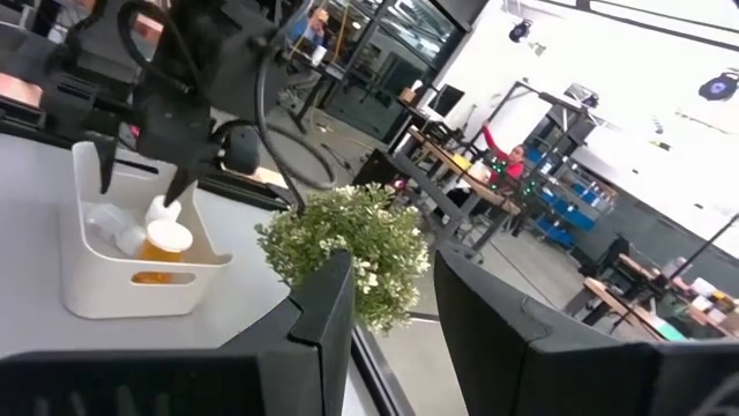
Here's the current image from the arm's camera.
| pixel x=708, y=30 rearward offset from pixel x=140, y=225 | 9.9 ft |
| depth reading for pixel x=149, y=141 | 1.0 ft |
| est. distance pixel x=627, y=275 to pixel x=417, y=164 | 6.6 ft |
